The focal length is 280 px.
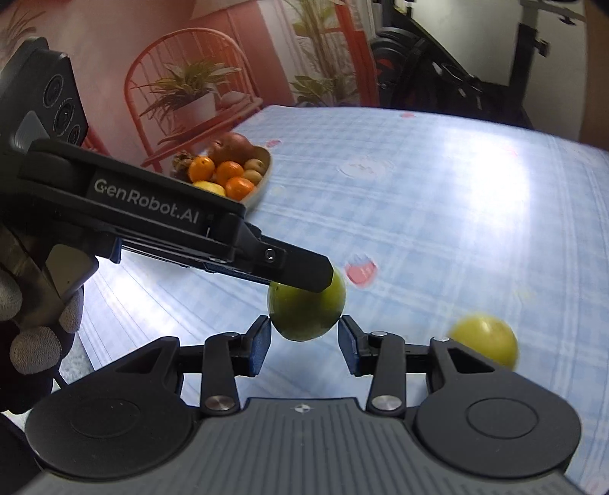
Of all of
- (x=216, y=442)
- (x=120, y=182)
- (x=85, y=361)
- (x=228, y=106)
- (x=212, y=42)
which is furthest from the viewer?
(x=228, y=106)

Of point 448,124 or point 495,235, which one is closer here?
point 495,235

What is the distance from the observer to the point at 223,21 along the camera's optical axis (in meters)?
0.65

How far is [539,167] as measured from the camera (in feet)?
0.78

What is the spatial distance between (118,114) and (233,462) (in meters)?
0.94

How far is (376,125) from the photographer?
392 millimetres

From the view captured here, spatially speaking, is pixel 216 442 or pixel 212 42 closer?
pixel 216 442

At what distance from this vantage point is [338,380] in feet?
0.57

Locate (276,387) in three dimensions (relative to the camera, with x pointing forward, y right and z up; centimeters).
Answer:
(18.2, -1.7, -9.4)

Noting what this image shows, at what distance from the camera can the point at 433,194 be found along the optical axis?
260 mm

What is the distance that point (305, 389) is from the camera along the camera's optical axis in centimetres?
17.5

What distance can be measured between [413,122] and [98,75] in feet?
2.78

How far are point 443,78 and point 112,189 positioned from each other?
0.88 metres

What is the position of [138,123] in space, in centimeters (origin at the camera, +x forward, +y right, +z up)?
(71.8, -50.5, 39.7)

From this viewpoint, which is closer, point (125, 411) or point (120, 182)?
point (125, 411)

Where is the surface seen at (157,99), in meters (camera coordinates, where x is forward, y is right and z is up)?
(0.707, -0.440, 0.465)

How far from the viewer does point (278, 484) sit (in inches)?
1.38

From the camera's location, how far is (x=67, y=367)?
243 millimetres

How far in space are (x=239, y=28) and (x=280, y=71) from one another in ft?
0.71

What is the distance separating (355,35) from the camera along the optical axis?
842 millimetres

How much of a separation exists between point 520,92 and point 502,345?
0.89 metres

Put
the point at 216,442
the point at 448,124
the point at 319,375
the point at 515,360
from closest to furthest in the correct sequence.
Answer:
the point at 216,442, the point at 515,360, the point at 319,375, the point at 448,124

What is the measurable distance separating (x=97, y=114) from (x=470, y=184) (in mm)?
938
